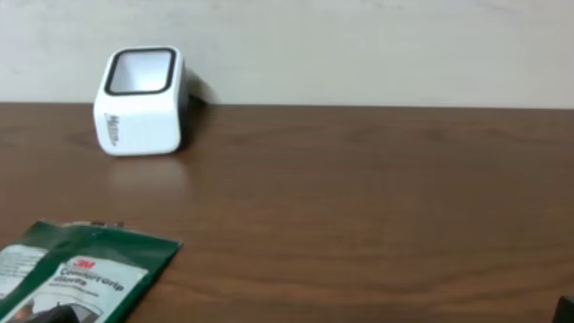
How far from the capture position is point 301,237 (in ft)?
1.24

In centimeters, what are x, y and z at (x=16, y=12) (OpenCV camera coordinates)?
(-33.8, -18.7, 59.8)

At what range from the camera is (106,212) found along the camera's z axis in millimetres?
420

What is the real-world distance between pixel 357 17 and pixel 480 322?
14.95 inches

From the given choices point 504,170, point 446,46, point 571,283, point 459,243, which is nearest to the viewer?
point 571,283

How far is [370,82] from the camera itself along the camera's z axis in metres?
0.59

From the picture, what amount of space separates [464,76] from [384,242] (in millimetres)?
303

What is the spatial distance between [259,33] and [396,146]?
0.22 metres

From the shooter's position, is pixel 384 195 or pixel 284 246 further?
pixel 384 195

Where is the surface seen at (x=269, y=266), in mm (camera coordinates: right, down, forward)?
(-13, 80, 351)

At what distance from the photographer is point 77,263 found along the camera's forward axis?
0.34 metres

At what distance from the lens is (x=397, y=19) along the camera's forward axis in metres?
0.55

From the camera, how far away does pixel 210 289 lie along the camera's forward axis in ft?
1.09

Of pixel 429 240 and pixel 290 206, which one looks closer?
pixel 429 240

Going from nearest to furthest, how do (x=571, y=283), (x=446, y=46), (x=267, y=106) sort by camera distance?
(x=571, y=283), (x=446, y=46), (x=267, y=106)

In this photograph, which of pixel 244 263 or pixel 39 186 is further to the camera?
pixel 39 186

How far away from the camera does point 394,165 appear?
0.47 meters

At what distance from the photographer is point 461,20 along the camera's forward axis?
1.770ft

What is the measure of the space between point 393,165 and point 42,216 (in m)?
0.34

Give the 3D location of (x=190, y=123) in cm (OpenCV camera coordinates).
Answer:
(-11.8, -4.6, 58.1)

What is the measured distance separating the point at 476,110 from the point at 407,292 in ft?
1.14

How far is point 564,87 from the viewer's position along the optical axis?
564mm

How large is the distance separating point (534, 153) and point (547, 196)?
0.278 ft
